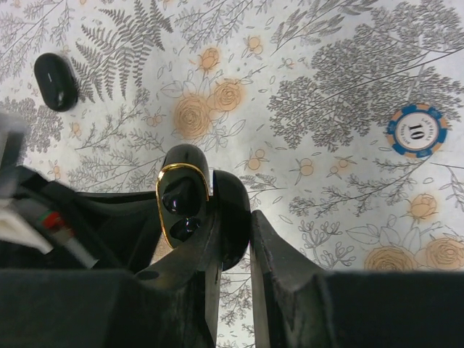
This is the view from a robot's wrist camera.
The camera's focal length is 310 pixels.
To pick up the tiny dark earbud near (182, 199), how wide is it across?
0.017 m
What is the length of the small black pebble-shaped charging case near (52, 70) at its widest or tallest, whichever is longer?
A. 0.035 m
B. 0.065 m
B
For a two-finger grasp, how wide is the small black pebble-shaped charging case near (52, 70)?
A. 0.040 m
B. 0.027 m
A
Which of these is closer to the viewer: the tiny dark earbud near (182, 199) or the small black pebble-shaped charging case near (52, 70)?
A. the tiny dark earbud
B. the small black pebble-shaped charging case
A
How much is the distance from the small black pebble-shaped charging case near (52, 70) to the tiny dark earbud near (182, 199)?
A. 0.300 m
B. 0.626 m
A
